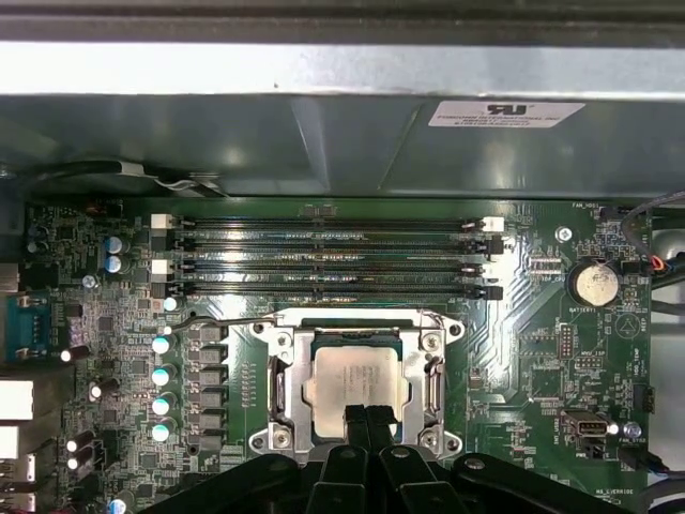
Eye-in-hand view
farther target (the point at <531, 288>, the case wall located at <322, 139>) - the point at <531, 288>
estimated depth of the coin battery located at <591, 283> - 7.8 inches
the silvery cpu cover located at <280, 369> depth value - 7.9 inches
the point at <218, 199> depth from viewpoint - 8.0 inches
range to the point at <560, 389> - 8.1 inches
relative depth the point at <448, 240> wrt the point at <278, 484> - 4.0 inches
the point at <366, 347> depth - 7.8 inches
Euclidean distance the coin battery located at <591, 283> to the case wall located at <322, 139> - 6.0 inches
